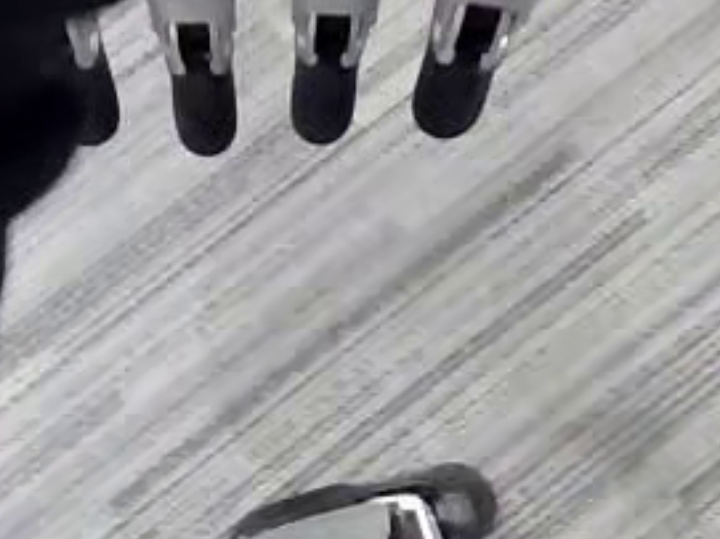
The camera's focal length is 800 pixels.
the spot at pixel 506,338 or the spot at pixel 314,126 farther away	the spot at pixel 506,338
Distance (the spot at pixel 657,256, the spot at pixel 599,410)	0.13 metres
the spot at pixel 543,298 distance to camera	0.64 metres
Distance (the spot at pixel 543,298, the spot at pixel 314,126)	0.42 metres
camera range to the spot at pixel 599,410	0.63 metres
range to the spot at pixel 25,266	0.62 metres
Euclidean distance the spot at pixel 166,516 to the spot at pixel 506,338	0.29 metres
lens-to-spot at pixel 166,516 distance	0.61 metres
